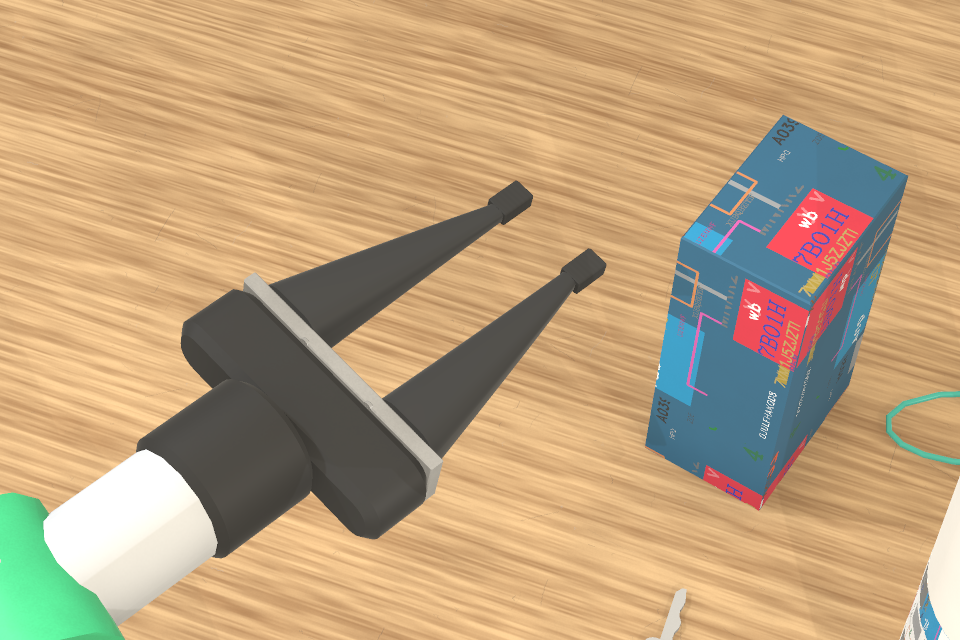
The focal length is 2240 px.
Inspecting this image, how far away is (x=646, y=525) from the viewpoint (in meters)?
1.05

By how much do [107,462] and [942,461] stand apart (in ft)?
1.31

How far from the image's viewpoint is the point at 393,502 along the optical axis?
30.65 inches

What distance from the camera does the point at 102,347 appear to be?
1.10 metres

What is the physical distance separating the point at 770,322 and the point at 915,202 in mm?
257

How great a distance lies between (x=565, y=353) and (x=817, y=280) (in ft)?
0.65

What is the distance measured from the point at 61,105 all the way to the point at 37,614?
21.15 inches

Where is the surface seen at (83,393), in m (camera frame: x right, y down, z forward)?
(-0.192, 0.036, 1.083)

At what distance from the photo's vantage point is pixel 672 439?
1.06m

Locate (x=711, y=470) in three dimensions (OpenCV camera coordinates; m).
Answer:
(0.109, 0.071, 1.056)

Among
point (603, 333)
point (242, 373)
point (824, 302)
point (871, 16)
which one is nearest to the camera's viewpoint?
point (242, 373)

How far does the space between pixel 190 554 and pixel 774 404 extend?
33.1 centimetres

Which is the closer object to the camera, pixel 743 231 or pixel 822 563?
pixel 743 231

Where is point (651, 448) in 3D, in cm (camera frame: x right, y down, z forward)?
(8.2, 6.2, 107.3)

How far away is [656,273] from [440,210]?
4.62 inches

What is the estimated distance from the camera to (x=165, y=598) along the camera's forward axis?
3.323 feet

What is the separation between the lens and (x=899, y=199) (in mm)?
992

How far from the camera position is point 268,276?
113.3 cm

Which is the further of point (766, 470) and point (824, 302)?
point (766, 470)

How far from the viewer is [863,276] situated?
1005 mm

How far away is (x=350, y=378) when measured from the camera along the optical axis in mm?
800

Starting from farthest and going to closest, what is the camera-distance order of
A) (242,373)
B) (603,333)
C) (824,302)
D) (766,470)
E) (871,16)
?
(871,16) > (603,333) > (766,470) > (824,302) > (242,373)
